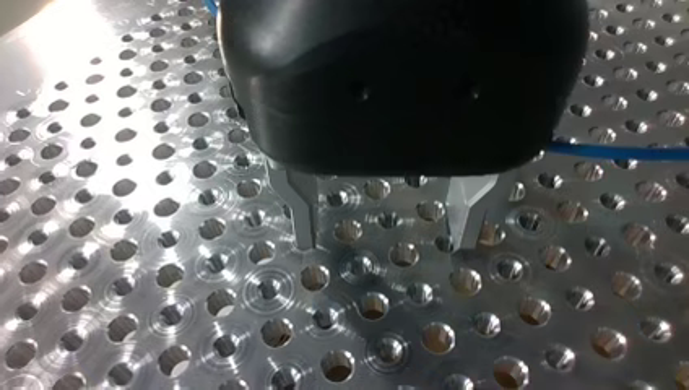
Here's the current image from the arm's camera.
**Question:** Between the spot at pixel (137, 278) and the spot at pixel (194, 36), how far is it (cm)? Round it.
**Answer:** 13

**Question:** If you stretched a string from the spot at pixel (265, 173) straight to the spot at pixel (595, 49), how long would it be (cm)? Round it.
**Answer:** 15

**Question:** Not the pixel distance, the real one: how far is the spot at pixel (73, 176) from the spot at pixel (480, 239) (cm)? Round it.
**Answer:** 15

